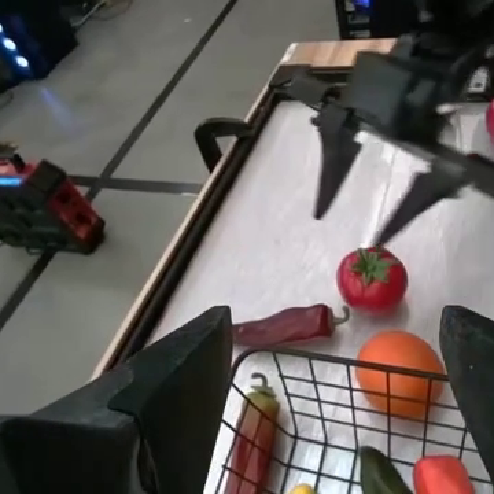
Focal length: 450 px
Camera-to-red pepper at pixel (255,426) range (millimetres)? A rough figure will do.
389 mm
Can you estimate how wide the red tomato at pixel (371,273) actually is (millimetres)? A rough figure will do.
68 mm
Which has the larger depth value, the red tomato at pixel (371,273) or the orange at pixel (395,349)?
the red tomato
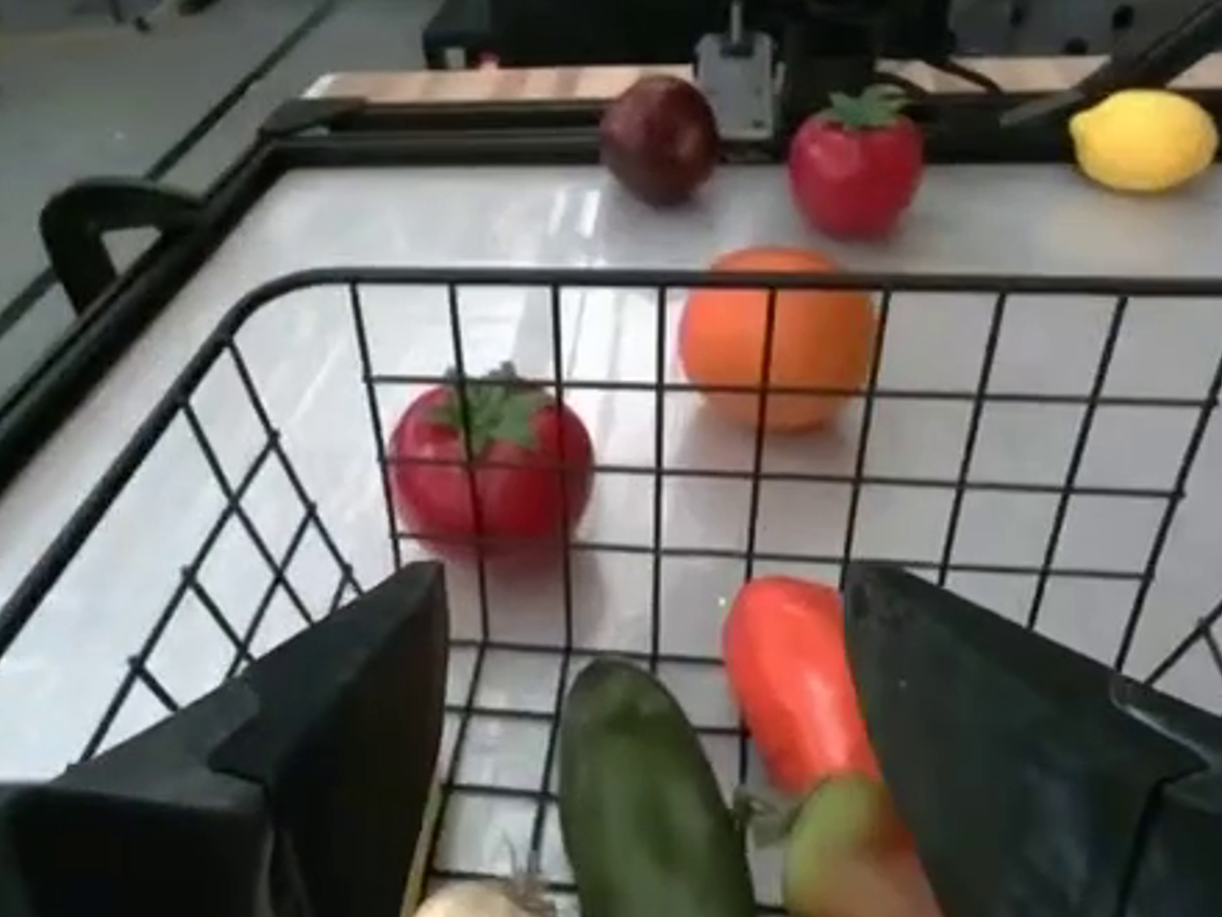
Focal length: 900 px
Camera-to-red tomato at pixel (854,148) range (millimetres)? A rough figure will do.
451 mm
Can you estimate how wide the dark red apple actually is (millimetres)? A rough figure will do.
65 mm
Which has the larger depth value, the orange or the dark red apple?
the dark red apple
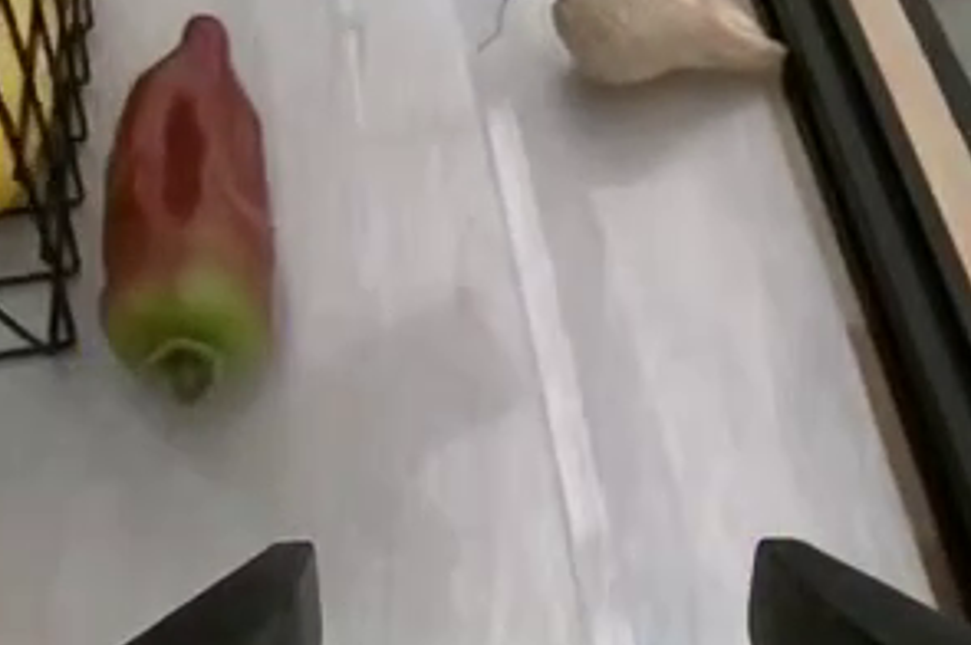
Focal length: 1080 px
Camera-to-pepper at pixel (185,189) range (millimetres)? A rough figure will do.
268 mm
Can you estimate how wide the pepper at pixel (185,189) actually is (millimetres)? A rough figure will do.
41 mm
